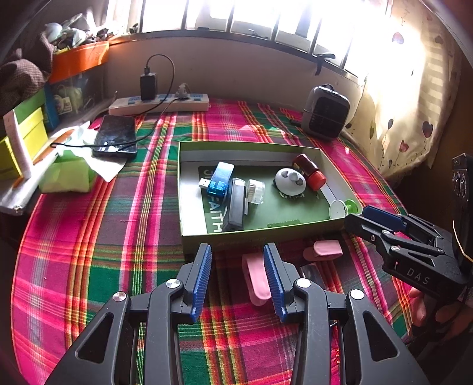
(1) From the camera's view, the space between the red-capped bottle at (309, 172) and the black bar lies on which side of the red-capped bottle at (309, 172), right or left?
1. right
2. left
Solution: 2
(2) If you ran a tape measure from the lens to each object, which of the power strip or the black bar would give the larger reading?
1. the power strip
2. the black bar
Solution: 1
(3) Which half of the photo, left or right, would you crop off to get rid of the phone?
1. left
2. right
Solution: 1
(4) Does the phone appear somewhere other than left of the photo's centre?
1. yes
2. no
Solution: 2
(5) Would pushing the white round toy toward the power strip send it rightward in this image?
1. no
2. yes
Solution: 1
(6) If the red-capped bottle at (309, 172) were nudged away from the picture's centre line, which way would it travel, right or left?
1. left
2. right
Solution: 2
